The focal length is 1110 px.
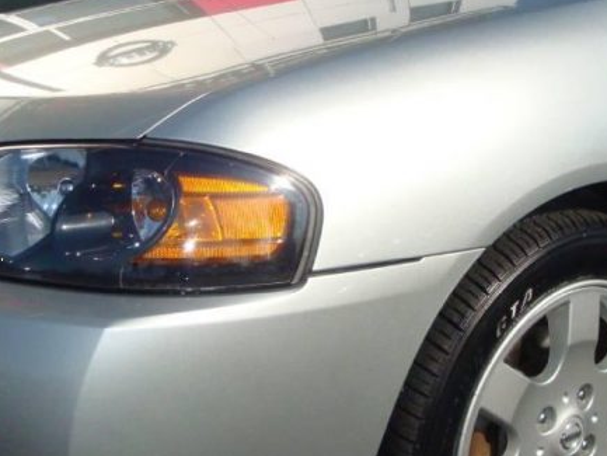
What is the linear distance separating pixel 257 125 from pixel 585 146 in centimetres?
63

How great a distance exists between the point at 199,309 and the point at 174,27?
0.89 m

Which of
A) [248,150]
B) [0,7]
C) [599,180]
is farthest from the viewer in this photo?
[0,7]

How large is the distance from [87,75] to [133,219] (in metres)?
0.41

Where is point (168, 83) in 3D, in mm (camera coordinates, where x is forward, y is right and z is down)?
(1884, -231, -247)

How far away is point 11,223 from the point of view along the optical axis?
1772 mm

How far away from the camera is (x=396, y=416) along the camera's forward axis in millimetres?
1837

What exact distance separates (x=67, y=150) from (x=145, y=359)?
391 mm

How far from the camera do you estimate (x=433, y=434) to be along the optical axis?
1.86m

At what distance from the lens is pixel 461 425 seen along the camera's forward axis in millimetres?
1910

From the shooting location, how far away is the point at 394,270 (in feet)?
5.82

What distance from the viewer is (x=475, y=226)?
1.85 m

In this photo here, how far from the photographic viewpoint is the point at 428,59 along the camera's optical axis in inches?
74.8

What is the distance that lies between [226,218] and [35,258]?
307 millimetres

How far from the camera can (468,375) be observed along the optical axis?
1886 millimetres

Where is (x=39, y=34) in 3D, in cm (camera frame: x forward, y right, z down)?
(247, -59, -44)

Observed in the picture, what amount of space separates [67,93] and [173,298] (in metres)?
0.48

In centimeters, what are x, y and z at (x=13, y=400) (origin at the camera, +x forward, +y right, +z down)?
(162, -43, 25)

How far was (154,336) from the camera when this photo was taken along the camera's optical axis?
1.62 m

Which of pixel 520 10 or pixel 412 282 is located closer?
pixel 412 282

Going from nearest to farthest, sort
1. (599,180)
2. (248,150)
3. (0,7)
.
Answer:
(248,150), (599,180), (0,7)

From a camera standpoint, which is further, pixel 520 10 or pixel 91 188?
pixel 520 10

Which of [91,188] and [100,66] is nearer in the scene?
[91,188]
